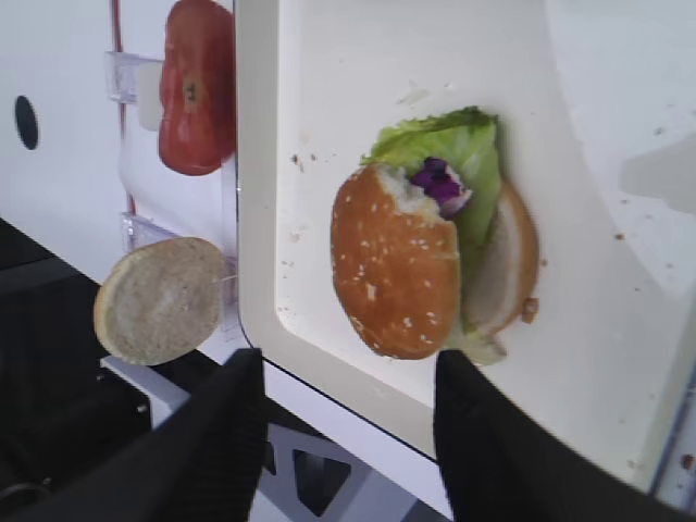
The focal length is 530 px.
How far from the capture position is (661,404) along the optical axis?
0.716ft

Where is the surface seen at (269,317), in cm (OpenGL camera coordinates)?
(-5.7, -5.0, -36.7)

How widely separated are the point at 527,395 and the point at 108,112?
1.309ft

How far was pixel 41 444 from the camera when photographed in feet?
1.38

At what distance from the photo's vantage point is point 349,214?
0.728 feet

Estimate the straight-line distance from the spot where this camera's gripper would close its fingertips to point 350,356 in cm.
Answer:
21.6

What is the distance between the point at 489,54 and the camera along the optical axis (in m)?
0.23

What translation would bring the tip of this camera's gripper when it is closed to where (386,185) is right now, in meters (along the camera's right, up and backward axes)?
(0.014, 0.056, -0.089)

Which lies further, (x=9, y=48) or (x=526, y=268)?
(x=9, y=48)

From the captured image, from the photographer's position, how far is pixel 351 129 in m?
0.29

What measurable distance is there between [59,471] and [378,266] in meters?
0.36

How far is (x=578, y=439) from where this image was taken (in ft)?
0.81

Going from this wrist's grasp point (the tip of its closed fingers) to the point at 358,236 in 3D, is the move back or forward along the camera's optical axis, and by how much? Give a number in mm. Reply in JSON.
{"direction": "forward", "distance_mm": 96}

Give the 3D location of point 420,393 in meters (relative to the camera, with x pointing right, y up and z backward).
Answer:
(0.039, -0.084, -0.301)

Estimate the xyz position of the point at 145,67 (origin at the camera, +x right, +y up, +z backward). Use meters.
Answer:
(-0.118, 0.102, -0.308)

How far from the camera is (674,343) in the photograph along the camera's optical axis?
0.21 meters

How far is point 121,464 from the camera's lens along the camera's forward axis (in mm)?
74

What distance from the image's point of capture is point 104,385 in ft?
1.63

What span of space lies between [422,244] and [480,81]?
0.09 m

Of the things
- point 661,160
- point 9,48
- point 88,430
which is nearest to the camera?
point 661,160

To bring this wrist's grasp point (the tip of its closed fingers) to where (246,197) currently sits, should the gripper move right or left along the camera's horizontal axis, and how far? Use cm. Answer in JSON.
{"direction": "left", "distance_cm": 6.4}

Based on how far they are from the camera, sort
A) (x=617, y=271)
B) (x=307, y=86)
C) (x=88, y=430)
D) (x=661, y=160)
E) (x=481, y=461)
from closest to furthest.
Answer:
(x=481, y=461) < (x=661, y=160) < (x=617, y=271) < (x=307, y=86) < (x=88, y=430)

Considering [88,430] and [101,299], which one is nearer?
[101,299]

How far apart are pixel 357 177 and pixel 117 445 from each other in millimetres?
367

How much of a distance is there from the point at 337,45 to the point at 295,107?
0.154ft

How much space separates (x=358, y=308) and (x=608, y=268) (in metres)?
0.10

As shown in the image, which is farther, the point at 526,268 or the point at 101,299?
the point at 101,299
